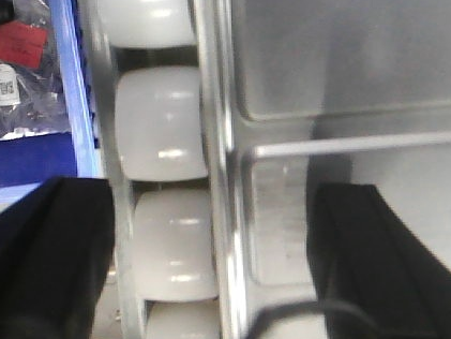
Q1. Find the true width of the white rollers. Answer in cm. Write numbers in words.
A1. two centimetres

